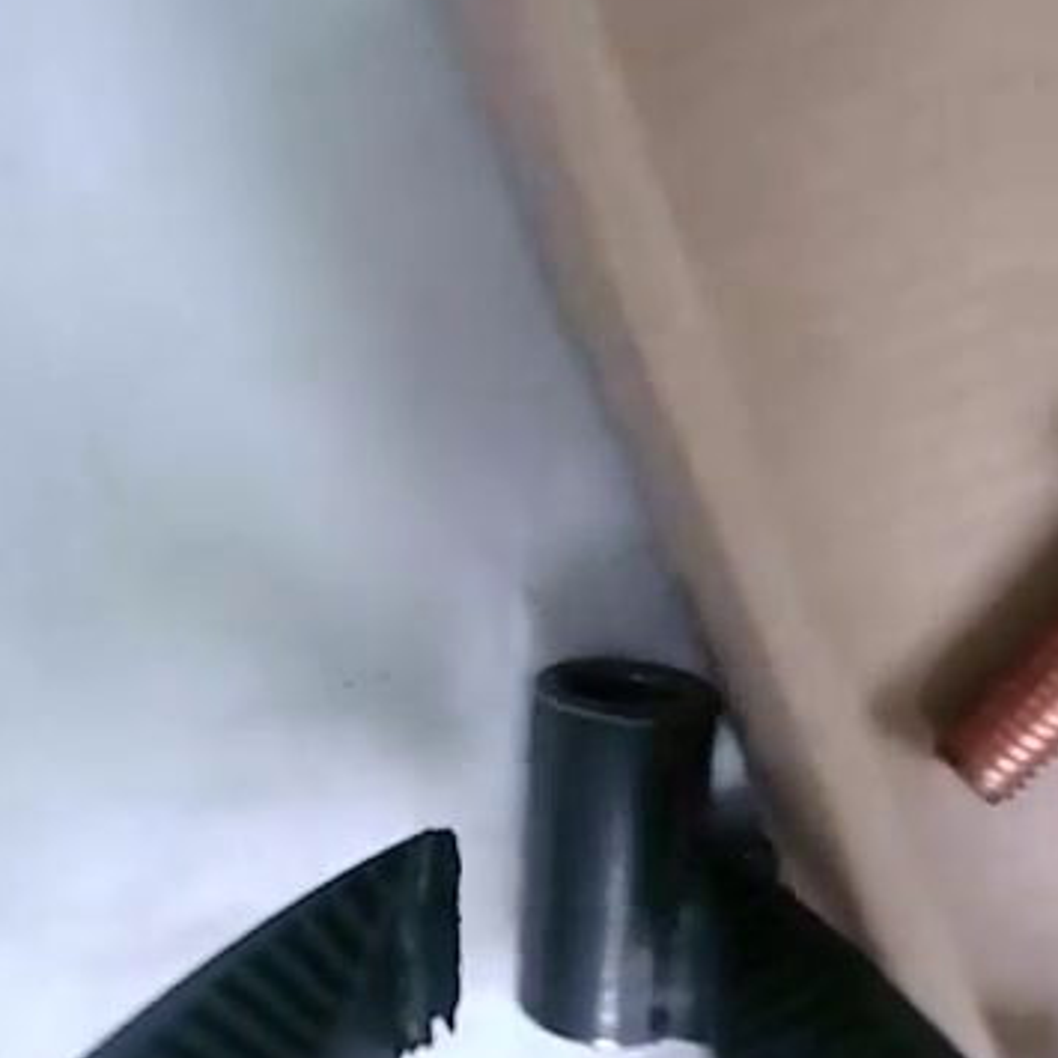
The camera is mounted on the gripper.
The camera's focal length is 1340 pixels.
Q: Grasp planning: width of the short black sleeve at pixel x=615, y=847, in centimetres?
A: Approximately 1.6 cm.
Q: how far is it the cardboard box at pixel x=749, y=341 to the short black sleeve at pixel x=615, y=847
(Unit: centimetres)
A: Looks like 4.4 cm.
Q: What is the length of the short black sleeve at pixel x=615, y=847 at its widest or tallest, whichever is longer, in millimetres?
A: Roughly 33 mm.
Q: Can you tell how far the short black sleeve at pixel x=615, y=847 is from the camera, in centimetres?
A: About 11.3 cm from the camera.
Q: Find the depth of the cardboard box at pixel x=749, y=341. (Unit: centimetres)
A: 11.2 cm.
